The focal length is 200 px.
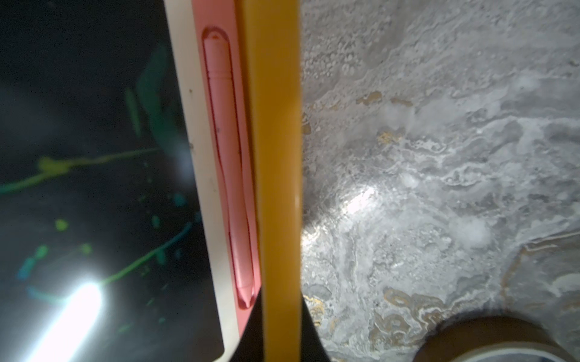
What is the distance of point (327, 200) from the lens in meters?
0.112

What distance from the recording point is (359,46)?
9.2cm

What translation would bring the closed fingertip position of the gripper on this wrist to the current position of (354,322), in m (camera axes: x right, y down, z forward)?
(0.046, 0.038, 0.038)

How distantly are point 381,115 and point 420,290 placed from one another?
0.336 ft

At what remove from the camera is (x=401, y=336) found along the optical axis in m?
0.134

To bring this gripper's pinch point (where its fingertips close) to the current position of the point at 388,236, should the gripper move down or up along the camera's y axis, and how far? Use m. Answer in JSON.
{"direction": "up", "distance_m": 0.019}

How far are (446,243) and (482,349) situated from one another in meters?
0.061

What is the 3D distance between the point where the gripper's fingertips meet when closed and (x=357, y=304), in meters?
0.063

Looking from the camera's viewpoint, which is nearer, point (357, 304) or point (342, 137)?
point (342, 137)

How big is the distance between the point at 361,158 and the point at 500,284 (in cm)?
11.3

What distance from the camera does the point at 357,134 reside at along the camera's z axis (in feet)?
0.335

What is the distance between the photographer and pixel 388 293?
0.412ft

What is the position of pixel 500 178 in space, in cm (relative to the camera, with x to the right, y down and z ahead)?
(11.2, 0.0, 10.4)

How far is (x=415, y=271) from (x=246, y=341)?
0.351ft

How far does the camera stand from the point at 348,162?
0.106 metres

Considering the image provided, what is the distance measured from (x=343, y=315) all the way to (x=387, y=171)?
0.091 meters

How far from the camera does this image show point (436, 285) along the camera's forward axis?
4.81 inches

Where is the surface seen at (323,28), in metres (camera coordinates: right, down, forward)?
(0.019, -0.062, 0.091)

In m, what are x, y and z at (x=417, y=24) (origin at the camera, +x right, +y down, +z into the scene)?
(0.059, -0.063, 0.089)

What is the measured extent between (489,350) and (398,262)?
2.63 inches

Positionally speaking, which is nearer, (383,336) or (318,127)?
(318,127)

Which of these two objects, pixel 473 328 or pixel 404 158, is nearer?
pixel 404 158

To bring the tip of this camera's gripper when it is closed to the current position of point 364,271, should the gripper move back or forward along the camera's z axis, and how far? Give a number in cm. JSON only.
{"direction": "forward", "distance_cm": 2.7}

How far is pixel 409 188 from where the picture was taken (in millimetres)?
108

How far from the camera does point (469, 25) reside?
0.289 feet
